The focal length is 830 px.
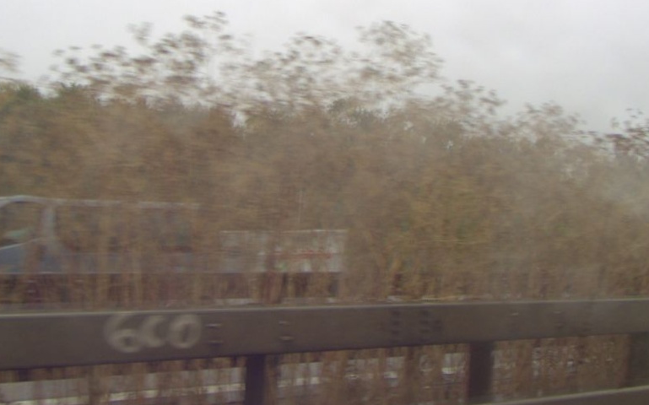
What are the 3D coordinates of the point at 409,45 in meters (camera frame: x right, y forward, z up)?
(0.40, 4.13, 0.73)

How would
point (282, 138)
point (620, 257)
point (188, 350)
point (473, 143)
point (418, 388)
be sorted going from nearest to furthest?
point (188, 350) → point (282, 138) → point (473, 143) → point (418, 388) → point (620, 257)

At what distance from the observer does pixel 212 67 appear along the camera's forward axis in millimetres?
4130

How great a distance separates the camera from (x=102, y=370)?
337cm

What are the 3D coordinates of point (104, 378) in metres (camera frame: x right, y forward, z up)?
(-1.00, 3.66, -0.77)

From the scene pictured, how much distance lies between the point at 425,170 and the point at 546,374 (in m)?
1.71

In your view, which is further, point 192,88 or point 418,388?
point 418,388

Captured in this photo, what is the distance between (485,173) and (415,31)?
81 cm

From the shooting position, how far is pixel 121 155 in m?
3.68

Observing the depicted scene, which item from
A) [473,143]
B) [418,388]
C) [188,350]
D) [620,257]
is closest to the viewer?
[188,350]

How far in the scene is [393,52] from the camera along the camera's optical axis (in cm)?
472

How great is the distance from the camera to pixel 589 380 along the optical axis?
481 cm

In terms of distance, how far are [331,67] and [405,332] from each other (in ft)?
4.94

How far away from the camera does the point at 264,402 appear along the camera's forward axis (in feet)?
12.3

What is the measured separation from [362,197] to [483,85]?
1142 mm

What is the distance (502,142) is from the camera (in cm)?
441

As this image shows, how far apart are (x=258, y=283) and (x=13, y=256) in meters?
1.36

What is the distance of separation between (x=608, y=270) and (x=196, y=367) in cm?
265

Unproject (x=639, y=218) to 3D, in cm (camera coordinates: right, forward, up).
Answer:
(189, 531, -10)

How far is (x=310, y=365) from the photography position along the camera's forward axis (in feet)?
14.4

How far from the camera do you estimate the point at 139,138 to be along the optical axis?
13.3 ft

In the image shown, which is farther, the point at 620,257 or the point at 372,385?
the point at 620,257

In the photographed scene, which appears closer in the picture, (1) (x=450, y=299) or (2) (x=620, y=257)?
(1) (x=450, y=299)
